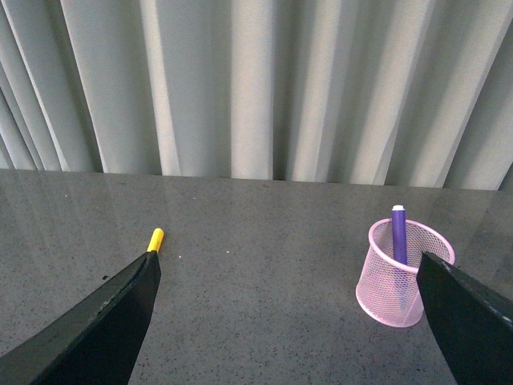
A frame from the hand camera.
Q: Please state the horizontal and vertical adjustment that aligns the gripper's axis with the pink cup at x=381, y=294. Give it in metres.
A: In gripper coordinates, pointing the fingers straight at the pink cup at x=381, y=294 calls for a shift of 0.134 m to the right and 0.206 m down.
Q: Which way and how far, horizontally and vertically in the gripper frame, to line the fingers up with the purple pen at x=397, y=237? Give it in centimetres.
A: Move 15.5 cm to the right and 15.5 cm down.
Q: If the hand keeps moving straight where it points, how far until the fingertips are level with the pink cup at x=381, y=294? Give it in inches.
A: That'd be 7.1 in.
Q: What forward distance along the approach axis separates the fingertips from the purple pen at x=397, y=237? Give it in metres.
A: The purple pen at x=397, y=237 is 0.219 m ahead.
